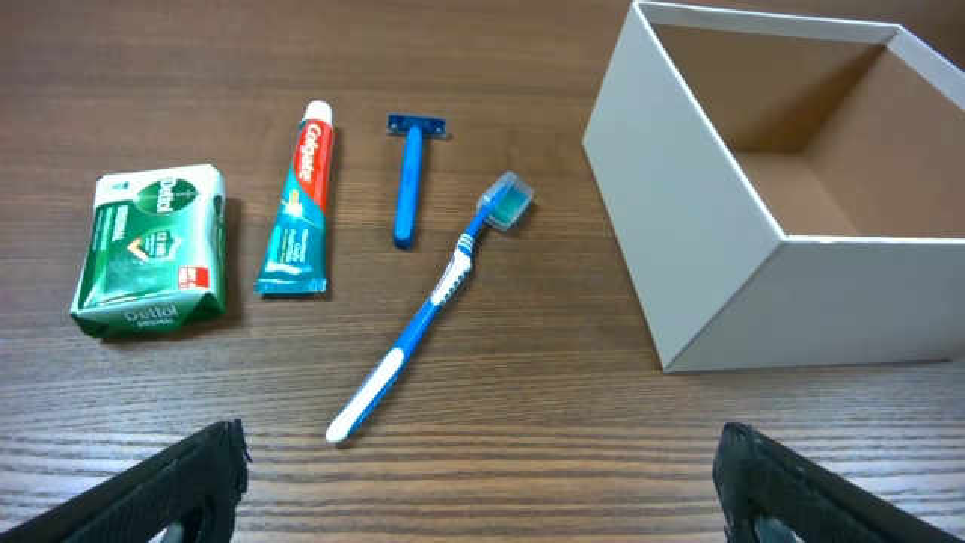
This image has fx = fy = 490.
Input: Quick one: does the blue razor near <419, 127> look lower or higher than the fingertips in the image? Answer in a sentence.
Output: In the image, the blue razor near <419, 127> appears higher than the fingertips.
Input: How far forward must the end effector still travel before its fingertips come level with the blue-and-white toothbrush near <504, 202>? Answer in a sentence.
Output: Ignoring sideways offset, the blue-and-white toothbrush near <504, 202> is ahead of the fingertips along the gripper's pointing direction by 217 mm.
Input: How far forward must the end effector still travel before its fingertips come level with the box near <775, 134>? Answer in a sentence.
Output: Ignoring sideways offset, the box near <775, 134> is ahead of the fingertips along the gripper's pointing direction by 308 mm.
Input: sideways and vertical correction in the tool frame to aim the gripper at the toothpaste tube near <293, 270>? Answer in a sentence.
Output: The alignment correction needed for the toothpaste tube near <293, 270> in the tool frame is 97 mm left and 36 mm down.
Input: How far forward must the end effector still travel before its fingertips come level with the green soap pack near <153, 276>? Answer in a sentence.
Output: Ignoring sideways offset, the green soap pack near <153, 276> is ahead of the fingertips along the gripper's pointing direction by 121 mm.
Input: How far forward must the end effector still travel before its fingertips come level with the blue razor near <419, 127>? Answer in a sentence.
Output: Ignoring sideways offset, the blue razor near <419, 127> is ahead of the fingertips along the gripper's pointing direction by 264 mm.
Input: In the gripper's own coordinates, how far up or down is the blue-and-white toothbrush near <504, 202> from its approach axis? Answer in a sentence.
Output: For the arm to point straight at the blue-and-white toothbrush near <504, 202>, its up/down shift in the gripper's frame is 22 mm down.
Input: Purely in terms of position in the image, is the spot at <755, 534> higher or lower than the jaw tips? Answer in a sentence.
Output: The spot at <755, 534> is lower in the image.
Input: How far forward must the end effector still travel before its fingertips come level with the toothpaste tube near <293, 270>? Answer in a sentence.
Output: Ignoring sideways offset, the toothpaste tube near <293, 270> is ahead of the fingertips along the gripper's pointing direction by 151 mm.
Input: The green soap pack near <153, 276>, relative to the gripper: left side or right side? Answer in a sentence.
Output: In the photo, the green soap pack near <153, 276> is found to the left of the gripper.
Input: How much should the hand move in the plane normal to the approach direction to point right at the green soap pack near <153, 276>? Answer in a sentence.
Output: To line the gripper up with the green soap pack near <153, 276> in its own frame, it should move 147 mm left and 24 mm down.
